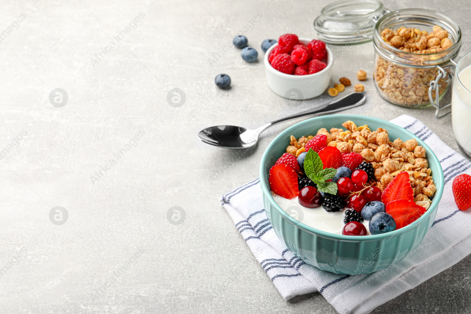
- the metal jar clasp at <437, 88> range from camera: 0.631 m
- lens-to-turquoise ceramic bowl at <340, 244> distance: 0.482 m
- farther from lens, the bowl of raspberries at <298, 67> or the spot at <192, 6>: The spot at <192, 6>
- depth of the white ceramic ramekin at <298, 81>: 0.669 m
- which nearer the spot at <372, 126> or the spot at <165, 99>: The spot at <372, 126>
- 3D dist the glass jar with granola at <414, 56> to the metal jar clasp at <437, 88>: 0.040 m
